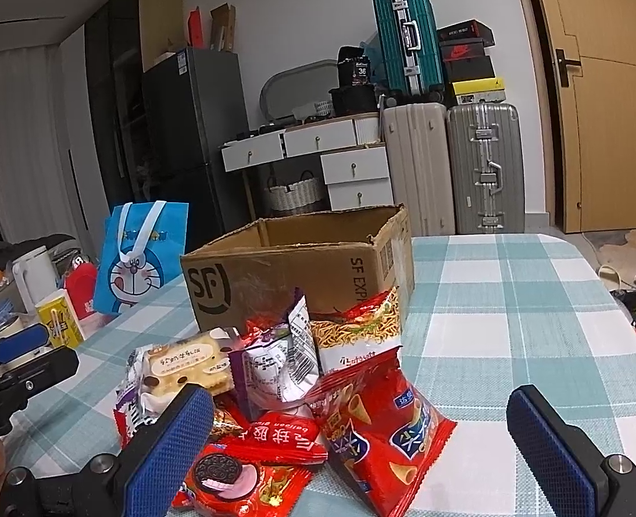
| pixel (x=279, y=211) depth (from camera) | 2.0 meters |
| range delta pixel (x=474, y=97) minus pixel (x=310, y=455) | 1.4 meters |
| depth of pixel (x=355, y=169) | 1.8 meters |
